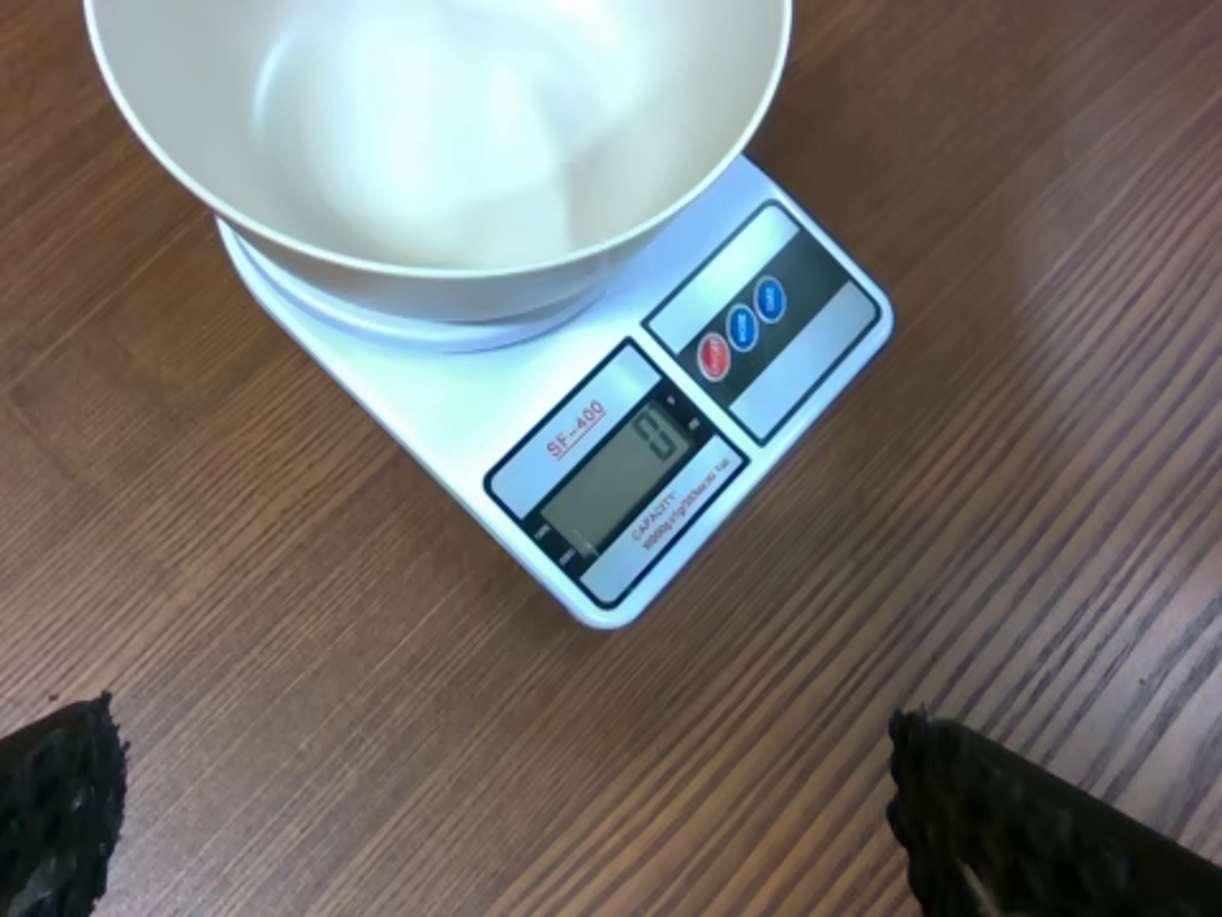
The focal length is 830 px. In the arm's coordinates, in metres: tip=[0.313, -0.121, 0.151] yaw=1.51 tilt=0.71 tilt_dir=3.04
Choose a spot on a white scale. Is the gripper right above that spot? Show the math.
White scale: pixel (602, 419)
Going straight down, the gripper lands at: (501, 703)
Gap right in the picture ≈ 0.030 m
Gap up in the picture ≈ 0.086 m
Picture right, in the arm's axes = (cos(yaw), sin(yaw)) = (cos(1.51), sin(1.51)) = (0.061, 0.998)
Picture up, in the arm's axes = (-sin(yaw), cos(yaw)) = (-0.998, 0.061)
Move = gap right · picture right + gap up · picture up = 0.030 · (0.061, 0.998) + 0.086 · (-0.998, 0.061) = (-0.084, 0.035) m
Target = tip + move = (0.313, -0.121) + (-0.084, 0.035) = (0.229, -0.086) m
Distance to move = √((-0.084)² + 0.035²) = 0.091 m
Lined up (within 0.02 m)? 0.091 ≥ 0.02, so no
